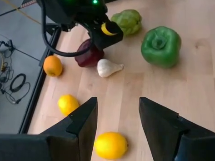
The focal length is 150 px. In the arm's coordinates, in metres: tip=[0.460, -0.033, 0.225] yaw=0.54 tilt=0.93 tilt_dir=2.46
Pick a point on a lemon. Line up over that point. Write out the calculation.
Lemon: at (111, 145)
Going straight down, the gripper lands at: (159, 140)
Offset right in the picture ~ -0.085 m
Offset up in the picture ~ -0.007 m
Picture right, in the arm's axes = (cos(yaw), sin(yaw)) = (cos(0.54), sin(0.54)) = (0.858, 0.514)
Picture up, in the arm's axes = (-sin(yaw), cos(yaw)) = (-0.514, 0.858)
Move = offset right * picture right + offset up * picture up = -0.085 * (0.858, 0.514) + (-0.007) * (-0.514, 0.858) = (-0.069, -0.050) m
New position = tip + move = (0.460, -0.033) + (-0.069, -0.050) = (0.391, -0.083) m
Length of the move = sqrt((-0.069)**2 + (-0.050)**2) = 0.085 m
Already lined up (within 0.02 m)? 0.085 >= 0.02, so no
